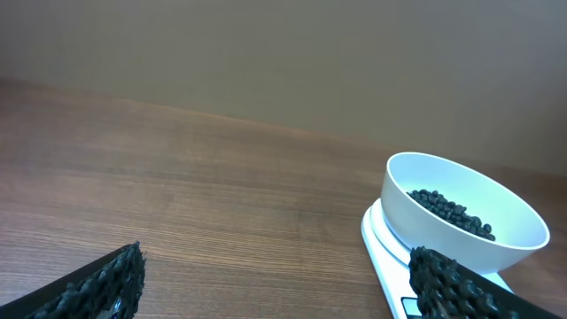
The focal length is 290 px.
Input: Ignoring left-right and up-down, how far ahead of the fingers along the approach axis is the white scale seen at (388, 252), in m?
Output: 0.173 meters in the pointing direction.
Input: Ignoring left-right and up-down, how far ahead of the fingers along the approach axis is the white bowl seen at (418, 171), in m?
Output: 0.273 meters in the pointing direction.
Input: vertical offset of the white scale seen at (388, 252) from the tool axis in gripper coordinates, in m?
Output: Move 0.162 meters down.
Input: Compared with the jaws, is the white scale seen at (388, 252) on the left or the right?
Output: It's right for the white scale seen at (388, 252).
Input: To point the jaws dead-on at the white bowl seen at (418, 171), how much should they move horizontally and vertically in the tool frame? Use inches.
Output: Move the gripper 7.2 inches to the right and 4.4 inches down.
